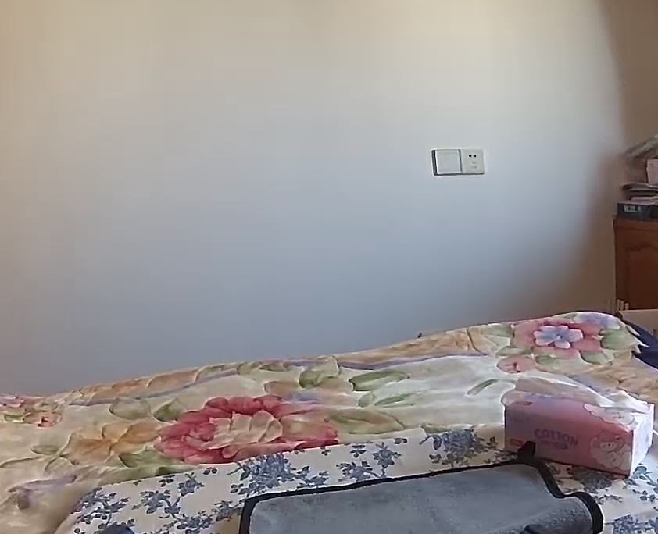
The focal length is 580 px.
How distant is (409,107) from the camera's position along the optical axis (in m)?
1.858

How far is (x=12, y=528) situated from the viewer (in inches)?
21.78

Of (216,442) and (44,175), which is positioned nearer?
(216,442)

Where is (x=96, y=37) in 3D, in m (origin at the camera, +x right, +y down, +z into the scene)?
(-0.751, -0.798, 1.726)

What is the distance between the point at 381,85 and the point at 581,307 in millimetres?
1041

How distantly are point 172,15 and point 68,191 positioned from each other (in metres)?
0.667

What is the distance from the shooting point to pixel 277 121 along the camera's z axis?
5.971 feet

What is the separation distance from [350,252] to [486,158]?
1.840 feet

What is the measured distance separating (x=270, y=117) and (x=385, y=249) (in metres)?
0.563

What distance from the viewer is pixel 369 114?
1.846 meters

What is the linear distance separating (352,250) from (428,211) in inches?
11.05

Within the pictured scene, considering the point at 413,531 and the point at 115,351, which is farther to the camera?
the point at 115,351

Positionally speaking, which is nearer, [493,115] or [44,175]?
[44,175]

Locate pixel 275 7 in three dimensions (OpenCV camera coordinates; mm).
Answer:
(-172, -869, 1784)

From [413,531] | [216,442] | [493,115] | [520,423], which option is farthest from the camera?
[493,115]

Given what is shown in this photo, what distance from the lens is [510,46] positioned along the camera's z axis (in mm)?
1871

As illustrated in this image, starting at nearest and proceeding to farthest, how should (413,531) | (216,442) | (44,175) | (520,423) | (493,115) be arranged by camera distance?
(413,531) < (520,423) < (216,442) < (44,175) < (493,115)

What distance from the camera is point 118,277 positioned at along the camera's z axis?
5.908 ft

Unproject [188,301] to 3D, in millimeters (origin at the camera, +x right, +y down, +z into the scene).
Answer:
(-448, 103, 1832)

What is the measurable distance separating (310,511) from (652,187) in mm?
1761

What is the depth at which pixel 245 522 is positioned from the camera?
48.3 cm

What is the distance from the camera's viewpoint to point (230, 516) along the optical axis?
0.533 meters

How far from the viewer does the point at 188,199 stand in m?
1.809
